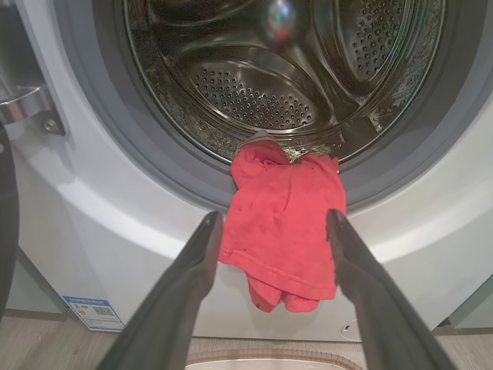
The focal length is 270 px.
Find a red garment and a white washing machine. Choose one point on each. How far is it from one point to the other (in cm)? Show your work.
Red garment: pixel (275, 244), depth ≈ 27.1 cm
White washing machine: pixel (466, 160), depth ≈ 25.1 cm
Difference in the image plane ≈ 20.2 cm
Depth difference = 27.1 - 25.1 = 2.0 cm
Straight-line distance = √(difference in the image plane² + depth difference²) = √(20.2² + 2.0²) = 20.3 cm
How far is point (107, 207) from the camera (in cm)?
28.0
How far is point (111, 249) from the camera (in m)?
0.305
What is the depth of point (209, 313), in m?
0.404
